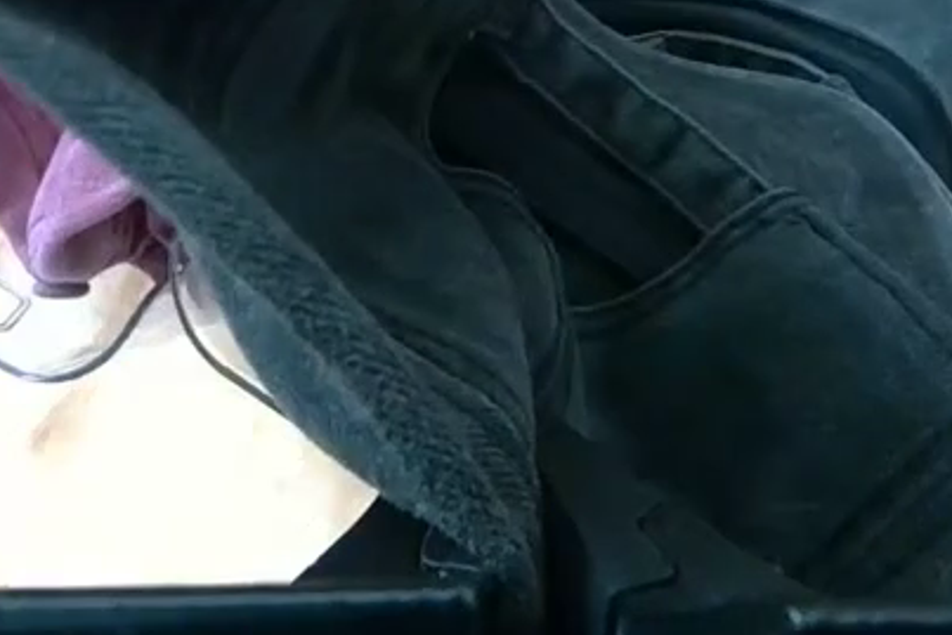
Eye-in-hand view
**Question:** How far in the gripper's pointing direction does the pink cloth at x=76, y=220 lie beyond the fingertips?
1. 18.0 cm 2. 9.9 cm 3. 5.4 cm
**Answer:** 2. 9.9 cm

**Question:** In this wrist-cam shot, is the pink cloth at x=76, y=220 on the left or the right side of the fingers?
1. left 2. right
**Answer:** 1. left

